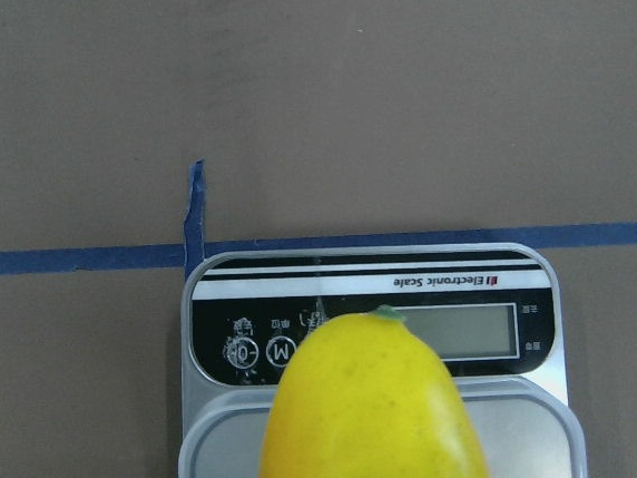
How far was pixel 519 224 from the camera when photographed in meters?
0.223

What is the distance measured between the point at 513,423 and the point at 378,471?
0.088 meters

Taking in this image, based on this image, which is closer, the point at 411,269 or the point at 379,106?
the point at 411,269

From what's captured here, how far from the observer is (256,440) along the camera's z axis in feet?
0.593

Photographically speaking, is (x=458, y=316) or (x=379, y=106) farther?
(x=379, y=106)

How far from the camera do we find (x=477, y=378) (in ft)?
0.647

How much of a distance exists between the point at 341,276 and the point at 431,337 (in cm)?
4.2

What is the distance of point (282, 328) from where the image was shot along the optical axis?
19.7 centimetres

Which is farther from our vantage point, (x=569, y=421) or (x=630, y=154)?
(x=630, y=154)

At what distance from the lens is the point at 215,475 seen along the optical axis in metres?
0.180

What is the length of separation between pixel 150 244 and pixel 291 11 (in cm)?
11.9

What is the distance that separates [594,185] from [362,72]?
11.3 cm

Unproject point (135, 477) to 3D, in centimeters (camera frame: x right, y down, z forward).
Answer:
(-7.5, 9.8, 21.4)

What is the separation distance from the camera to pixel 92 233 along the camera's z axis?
22.2 centimetres

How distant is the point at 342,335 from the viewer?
14.2 centimetres

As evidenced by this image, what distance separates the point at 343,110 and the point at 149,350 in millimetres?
131

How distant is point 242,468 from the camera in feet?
0.590

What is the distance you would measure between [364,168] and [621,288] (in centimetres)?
12.4

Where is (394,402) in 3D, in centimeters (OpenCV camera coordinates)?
(1.8, 3.9, 12.4)

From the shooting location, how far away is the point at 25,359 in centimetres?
21.8

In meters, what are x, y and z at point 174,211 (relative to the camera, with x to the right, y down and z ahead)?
(-0.062, -0.012, 0.223)
